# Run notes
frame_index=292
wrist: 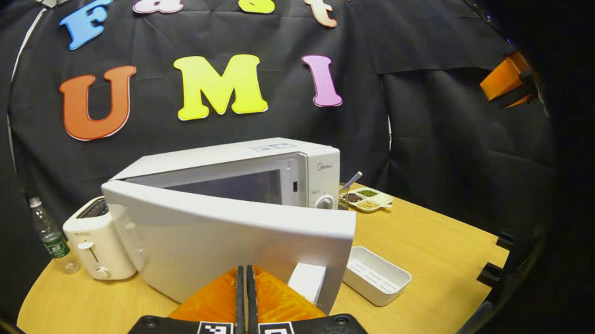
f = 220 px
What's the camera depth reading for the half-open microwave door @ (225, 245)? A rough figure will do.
0.14 metres
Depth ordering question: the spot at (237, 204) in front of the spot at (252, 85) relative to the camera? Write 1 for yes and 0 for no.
1
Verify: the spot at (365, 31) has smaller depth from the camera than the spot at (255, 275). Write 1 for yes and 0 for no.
0
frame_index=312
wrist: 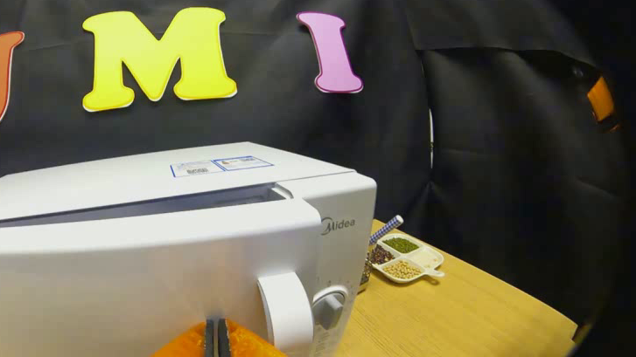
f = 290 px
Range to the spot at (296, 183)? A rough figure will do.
0.18 metres
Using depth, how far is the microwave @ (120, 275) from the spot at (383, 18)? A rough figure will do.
0.98 metres
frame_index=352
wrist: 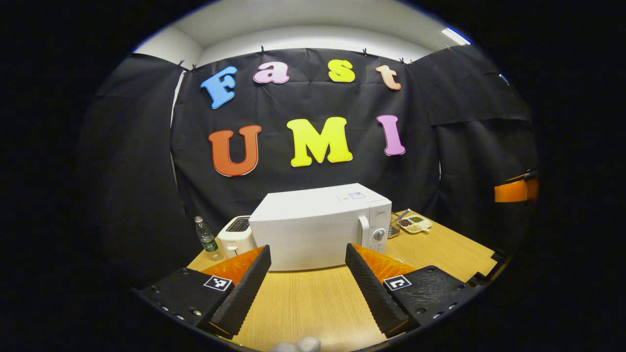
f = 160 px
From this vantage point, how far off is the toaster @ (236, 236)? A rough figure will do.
0.40 metres
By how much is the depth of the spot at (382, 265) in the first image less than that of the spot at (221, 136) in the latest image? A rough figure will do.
0.40 metres
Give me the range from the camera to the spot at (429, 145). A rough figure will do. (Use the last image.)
0.79 metres
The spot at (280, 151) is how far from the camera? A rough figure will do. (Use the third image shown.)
0.79 metres
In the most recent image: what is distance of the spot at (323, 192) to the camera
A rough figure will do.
0.55 metres
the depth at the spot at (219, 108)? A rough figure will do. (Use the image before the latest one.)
0.58 metres
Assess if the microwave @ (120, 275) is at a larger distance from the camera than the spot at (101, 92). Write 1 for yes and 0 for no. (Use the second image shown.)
0
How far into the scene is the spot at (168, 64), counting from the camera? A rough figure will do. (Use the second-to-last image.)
0.50 metres
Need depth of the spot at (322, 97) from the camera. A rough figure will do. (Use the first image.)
0.90 metres
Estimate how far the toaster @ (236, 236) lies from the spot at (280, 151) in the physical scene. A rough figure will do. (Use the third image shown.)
0.53 metres
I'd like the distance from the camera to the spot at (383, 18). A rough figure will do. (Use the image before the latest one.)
0.76 metres
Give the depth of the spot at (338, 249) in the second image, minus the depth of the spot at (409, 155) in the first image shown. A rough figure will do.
-0.78 metres
